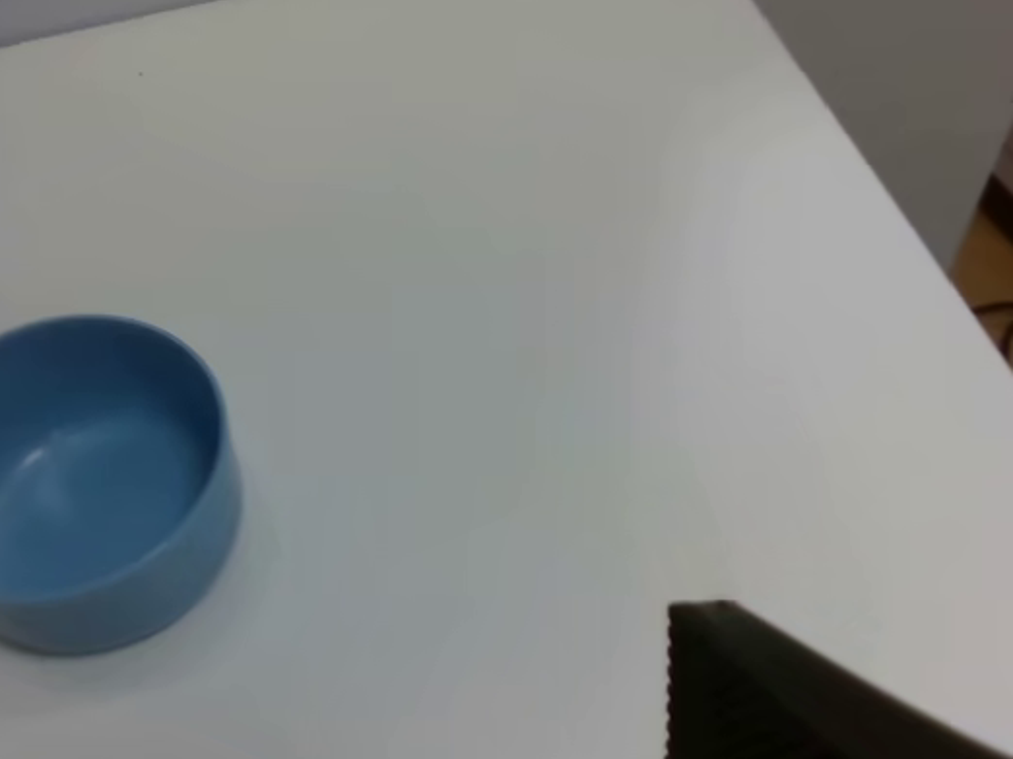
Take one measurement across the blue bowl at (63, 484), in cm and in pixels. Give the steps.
Actual span ~ 11.3 cm
Edges: (12, 330), (118, 647)
Span in the image = sqrt((118 - 12)**2 + (647 - 330)**2) = 334 px
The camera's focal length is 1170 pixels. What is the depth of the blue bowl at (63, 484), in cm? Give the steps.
Distance = focal length * actual span / span in the image = 1170 * 11.3 / 334 = 39.6 cm
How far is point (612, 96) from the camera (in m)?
0.53
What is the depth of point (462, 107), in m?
0.54
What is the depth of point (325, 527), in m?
0.39
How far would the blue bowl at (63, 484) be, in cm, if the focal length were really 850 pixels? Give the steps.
Distance = focal length * actual span / span in the image = 850 * 11.3 / 334 = 28.8 cm
